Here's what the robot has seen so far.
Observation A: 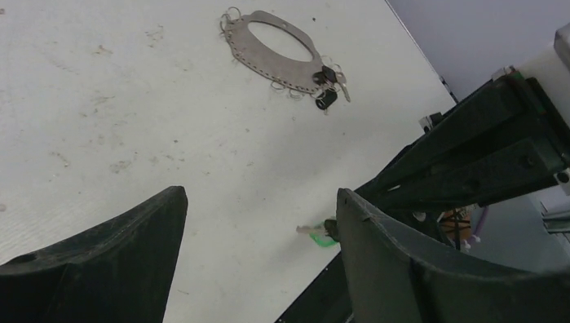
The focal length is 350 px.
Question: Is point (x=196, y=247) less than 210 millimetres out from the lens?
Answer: No.

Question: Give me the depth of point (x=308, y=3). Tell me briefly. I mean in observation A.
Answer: Point (x=308, y=3) appears at a camera distance of 598 millimetres.

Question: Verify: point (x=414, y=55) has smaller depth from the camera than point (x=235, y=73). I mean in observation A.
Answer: No.

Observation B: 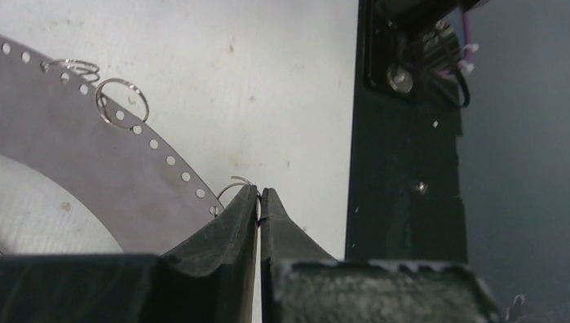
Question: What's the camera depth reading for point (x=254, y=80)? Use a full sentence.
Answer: The estimated depth of point (x=254, y=80) from the camera is 278 millimetres.

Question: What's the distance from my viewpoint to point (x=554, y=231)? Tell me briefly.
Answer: The distance from the camera to point (x=554, y=231) is 404 millimetres.

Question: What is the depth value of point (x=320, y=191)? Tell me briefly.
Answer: The z-distance from the camera to point (x=320, y=191) is 280 millimetres.

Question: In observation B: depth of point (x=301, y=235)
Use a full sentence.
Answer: Relative to the camera, point (x=301, y=235) sits at a depth of 94 millimetres.

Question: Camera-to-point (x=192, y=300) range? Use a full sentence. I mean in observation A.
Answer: Seen from the camera, point (x=192, y=300) lies at a depth of 343 millimetres.

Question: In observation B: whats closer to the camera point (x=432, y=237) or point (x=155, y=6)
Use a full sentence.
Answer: Of point (x=432, y=237) and point (x=155, y=6), the one in front from the camera's view is point (x=155, y=6).

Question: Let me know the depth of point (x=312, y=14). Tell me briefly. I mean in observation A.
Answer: The scene depth at point (x=312, y=14) is 594 millimetres.

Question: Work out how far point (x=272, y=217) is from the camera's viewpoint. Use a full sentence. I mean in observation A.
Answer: Seen from the camera, point (x=272, y=217) lies at a depth of 422 millimetres.

